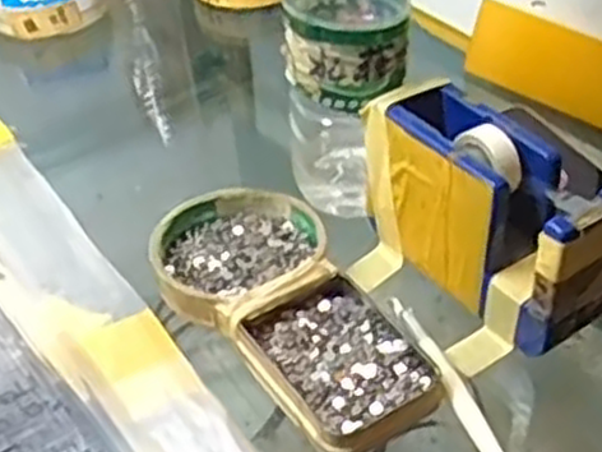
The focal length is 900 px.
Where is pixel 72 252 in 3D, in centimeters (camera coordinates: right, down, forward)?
(-11.0, 1.4, 47.3)

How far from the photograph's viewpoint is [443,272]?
0.442 meters

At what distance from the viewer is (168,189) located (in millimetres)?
861

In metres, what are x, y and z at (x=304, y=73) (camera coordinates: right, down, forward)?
(0.003, -0.074, 0.451)

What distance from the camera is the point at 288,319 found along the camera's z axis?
1.417 feet

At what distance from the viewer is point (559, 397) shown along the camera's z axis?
2.693 feet

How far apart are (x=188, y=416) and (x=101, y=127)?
1.663ft

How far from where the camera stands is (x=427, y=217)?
1.427ft

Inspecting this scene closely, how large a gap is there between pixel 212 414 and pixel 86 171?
1.565 ft

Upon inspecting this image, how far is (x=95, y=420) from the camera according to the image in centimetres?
38.4

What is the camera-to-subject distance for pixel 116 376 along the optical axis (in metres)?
0.408

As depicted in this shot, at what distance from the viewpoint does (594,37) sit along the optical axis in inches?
22.21

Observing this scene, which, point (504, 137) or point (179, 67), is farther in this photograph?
point (179, 67)

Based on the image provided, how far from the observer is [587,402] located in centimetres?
80.3

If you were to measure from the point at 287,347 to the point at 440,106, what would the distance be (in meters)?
0.141

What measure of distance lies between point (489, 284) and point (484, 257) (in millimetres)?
14

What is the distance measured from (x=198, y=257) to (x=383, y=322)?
4.13 inches

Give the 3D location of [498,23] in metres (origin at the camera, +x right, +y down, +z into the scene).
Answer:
(0.133, -0.136, 0.603)

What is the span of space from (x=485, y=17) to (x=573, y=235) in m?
0.287
